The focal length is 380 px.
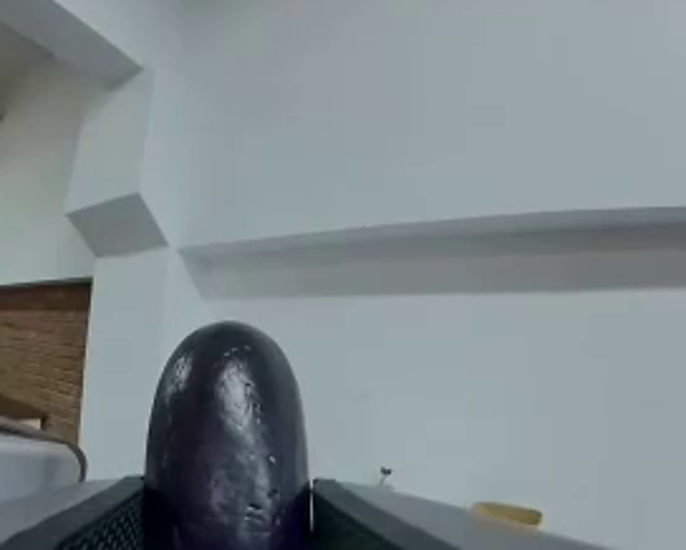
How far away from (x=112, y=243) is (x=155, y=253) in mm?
210

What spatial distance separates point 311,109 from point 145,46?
2.419ft

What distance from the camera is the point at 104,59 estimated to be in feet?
3.703

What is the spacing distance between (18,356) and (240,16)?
215.8cm

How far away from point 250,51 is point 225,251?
772 millimetres

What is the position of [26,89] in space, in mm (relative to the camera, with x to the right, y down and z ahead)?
(-2243, -1461, 2039)

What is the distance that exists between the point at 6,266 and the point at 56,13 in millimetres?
1525

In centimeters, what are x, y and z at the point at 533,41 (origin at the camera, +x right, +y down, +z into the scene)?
(57.2, -65.2, 101.0)

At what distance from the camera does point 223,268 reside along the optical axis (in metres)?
1.311

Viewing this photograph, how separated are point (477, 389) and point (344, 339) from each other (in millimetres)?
395

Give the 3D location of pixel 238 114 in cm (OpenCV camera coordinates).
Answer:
(-34.4, -56.9, 125.1)

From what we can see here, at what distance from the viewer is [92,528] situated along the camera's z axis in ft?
0.206

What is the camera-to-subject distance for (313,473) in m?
1.069

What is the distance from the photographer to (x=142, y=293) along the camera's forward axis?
1.176 m

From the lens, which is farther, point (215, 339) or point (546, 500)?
point (546, 500)

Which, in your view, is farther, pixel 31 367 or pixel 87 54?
pixel 31 367

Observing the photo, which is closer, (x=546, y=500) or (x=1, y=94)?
(x=546, y=500)

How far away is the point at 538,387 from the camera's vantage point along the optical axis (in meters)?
0.971

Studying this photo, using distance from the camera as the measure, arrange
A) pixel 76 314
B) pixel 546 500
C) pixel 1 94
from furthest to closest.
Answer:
pixel 1 94 > pixel 76 314 > pixel 546 500

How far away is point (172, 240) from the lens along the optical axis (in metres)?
1.189

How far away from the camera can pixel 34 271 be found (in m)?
1.525

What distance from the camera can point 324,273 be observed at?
1201mm

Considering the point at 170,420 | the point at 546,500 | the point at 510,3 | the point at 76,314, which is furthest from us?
the point at 76,314
